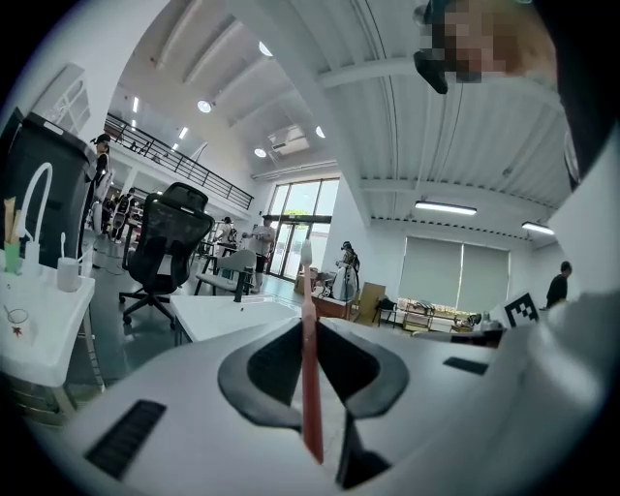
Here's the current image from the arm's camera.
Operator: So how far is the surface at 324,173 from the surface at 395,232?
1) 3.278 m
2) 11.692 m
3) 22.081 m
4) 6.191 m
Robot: 1) 3.278 m
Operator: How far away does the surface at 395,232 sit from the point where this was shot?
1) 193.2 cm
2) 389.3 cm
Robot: 2) 389.3 cm
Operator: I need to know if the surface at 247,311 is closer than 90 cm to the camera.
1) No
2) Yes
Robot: 2) Yes
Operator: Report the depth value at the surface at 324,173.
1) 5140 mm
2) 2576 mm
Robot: 1) 5140 mm
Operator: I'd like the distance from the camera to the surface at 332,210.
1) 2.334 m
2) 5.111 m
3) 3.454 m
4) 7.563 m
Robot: 2) 5.111 m
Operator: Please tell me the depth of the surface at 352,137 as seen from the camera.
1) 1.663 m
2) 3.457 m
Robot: 1) 1.663 m
